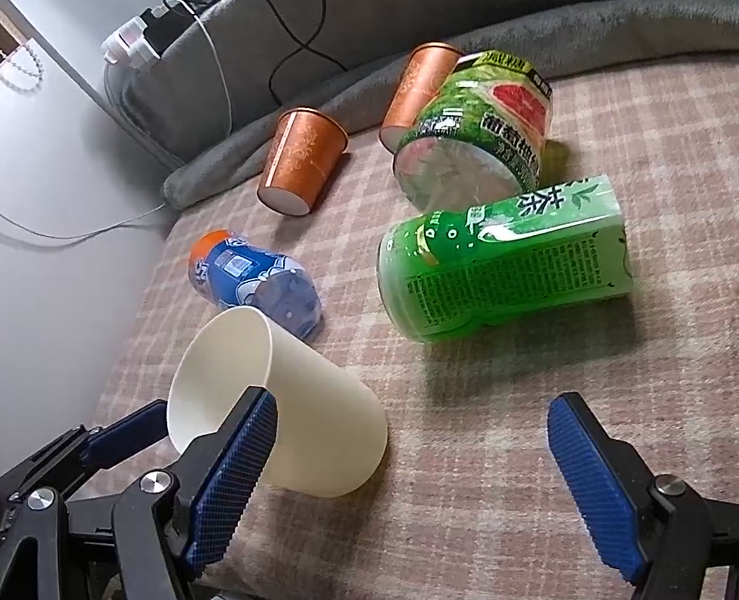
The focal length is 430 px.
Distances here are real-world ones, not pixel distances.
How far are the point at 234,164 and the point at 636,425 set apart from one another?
1.608ft

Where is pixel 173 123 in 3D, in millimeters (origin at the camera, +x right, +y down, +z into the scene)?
(-279, -242, 526)

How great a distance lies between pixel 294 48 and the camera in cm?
38.7

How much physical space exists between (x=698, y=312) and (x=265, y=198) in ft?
1.114

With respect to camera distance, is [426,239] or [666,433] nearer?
[666,433]

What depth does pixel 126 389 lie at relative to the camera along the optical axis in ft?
1.375

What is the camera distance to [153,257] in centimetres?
61.1

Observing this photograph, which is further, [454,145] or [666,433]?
[454,145]

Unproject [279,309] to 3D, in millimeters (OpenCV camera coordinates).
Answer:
(-57, 6, 271)

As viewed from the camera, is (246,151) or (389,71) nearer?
(389,71)

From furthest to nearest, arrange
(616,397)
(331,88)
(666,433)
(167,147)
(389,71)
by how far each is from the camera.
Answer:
(167,147)
(331,88)
(389,71)
(616,397)
(666,433)

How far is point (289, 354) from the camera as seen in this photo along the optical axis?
171 millimetres

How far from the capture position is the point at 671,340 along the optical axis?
6.28 inches

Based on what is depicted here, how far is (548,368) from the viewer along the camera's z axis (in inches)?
7.49

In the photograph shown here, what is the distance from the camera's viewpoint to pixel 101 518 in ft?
0.223

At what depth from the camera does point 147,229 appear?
604 mm

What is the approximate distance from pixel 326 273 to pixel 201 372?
0.144 meters

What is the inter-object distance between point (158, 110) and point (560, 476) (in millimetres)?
611

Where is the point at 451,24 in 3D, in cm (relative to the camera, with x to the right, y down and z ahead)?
(6.9, -24.7, 32.6)

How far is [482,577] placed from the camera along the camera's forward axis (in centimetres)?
15.5

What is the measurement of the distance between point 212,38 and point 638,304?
18.62 inches

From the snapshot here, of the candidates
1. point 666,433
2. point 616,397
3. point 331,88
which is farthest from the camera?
point 331,88

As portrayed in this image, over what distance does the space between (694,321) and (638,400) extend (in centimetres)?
4.7
